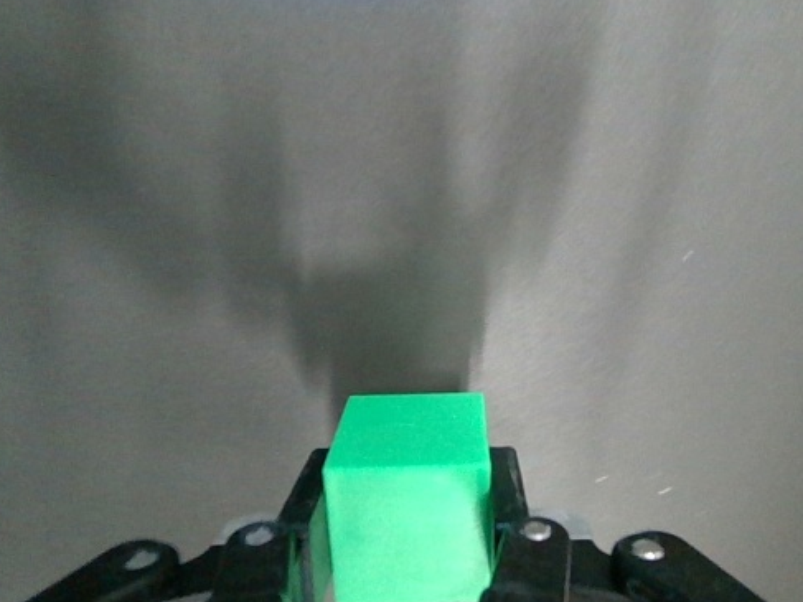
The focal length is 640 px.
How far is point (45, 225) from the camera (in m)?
0.16
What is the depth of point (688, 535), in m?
0.21
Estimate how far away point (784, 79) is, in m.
0.16
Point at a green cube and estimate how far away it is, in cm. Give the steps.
Pixel: (408, 465)
Opposite edges: (327, 502), (489, 497)
Size in pixels = √((489 − 327)² + (502 − 497)²) = 162 px
Physical size ≈ 3.4 cm
Depth = focal length × physical size ÷ size in pixels = 640 × 3.4 ÷ 162 = 13.4 cm
